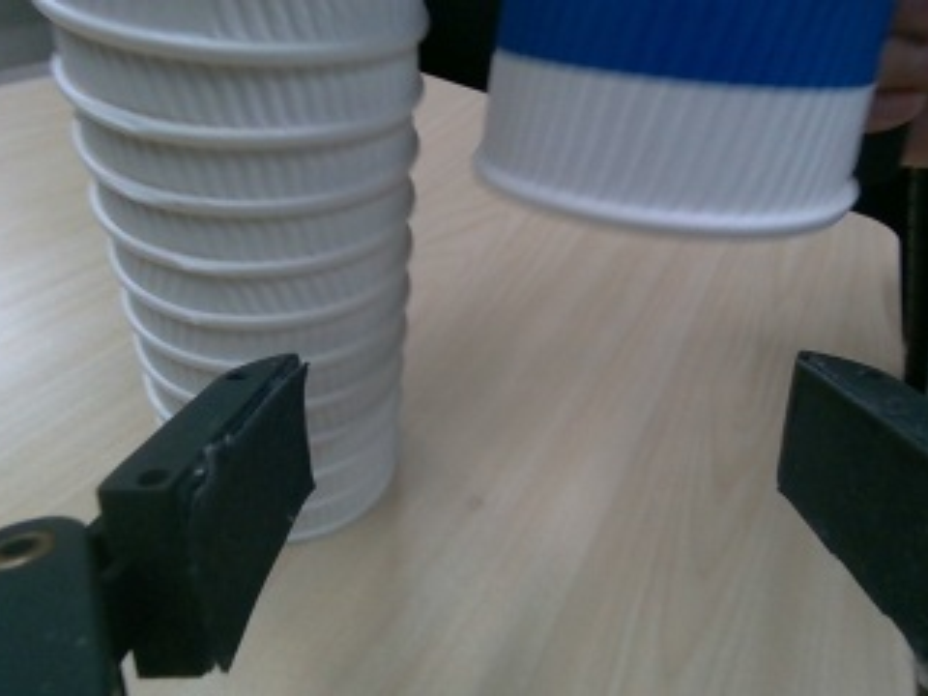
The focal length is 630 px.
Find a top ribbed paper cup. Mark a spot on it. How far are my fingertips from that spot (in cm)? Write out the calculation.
Where the fingertips would meet: at (538, 390), depth ≈ 11.4 cm
Top ribbed paper cup: at (677, 108), depth ≈ 9.9 cm
Forward = object depth - fingertip depth = 9.9 - 11.4 = -1.5 cm
Right of the fingertips ≈ 2.1 cm
Down from the fingertips ≈ -4.5 cm
Total distance = √(forward² + right² + down²) = √((-1.5)² + 2.1² + (-4.5)²) = 5.2 cm
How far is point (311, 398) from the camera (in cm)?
16.9
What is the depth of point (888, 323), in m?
0.36
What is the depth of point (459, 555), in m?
0.21
